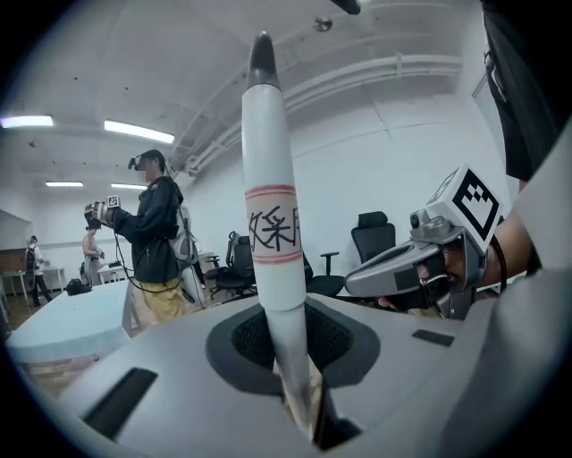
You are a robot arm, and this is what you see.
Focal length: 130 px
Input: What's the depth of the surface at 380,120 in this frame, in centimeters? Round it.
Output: 123 centimeters.
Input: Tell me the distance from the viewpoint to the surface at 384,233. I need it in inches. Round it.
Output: 50 inches.
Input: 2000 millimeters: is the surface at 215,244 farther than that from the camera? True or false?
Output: True.
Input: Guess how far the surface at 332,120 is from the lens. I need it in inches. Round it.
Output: 60 inches.
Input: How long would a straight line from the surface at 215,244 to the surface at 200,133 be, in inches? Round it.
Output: 102 inches.
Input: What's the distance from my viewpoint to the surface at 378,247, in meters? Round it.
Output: 1.25 meters.
